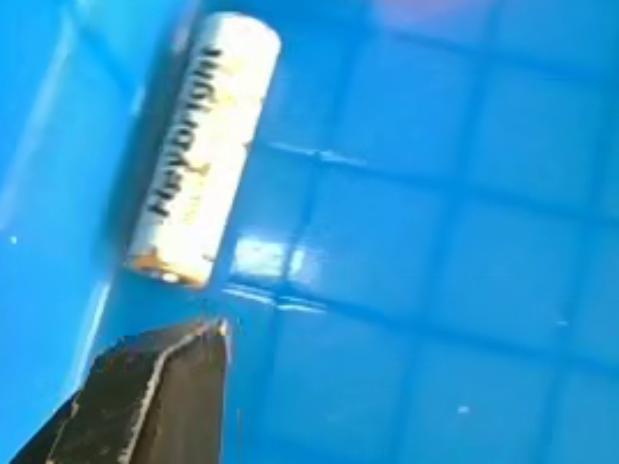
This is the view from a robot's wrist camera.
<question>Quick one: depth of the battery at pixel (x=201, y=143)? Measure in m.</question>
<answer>0.156 meters, roughly.</answer>
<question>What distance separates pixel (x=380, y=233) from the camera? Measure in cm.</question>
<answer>Roughly 15.8 centimeters.</answer>
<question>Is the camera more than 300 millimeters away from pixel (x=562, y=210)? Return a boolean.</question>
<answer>false</answer>
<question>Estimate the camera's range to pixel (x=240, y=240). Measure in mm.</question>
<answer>Estimated at 160 millimeters.</answer>
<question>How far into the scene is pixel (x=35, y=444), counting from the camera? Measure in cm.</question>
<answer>It's roughly 7.2 centimeters from the lens.</answer>
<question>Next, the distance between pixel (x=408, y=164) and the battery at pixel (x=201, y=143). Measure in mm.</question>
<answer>roughly 36 millimeters</answer>
